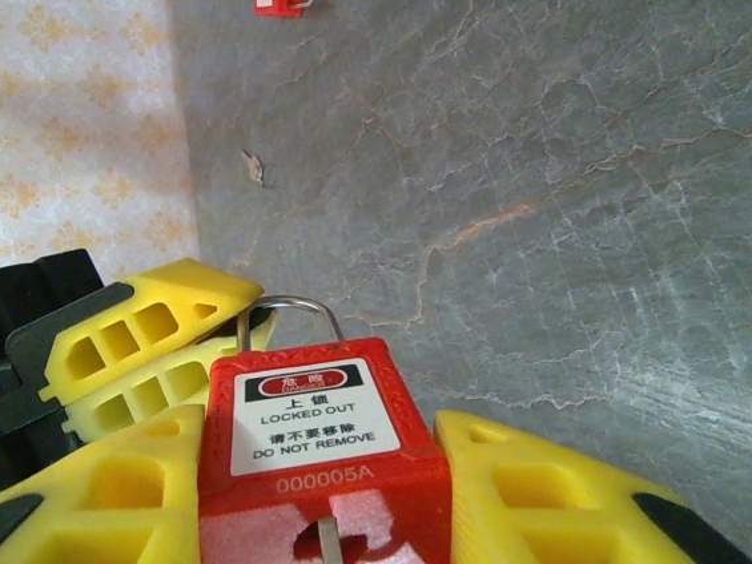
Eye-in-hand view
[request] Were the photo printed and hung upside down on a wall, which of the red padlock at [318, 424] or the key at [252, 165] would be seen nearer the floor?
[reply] the key
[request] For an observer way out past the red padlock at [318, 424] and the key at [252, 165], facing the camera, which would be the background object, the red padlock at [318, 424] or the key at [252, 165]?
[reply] the red padlock
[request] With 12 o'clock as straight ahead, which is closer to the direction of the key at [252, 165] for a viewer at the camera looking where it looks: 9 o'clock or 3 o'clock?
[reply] 9 o'clock
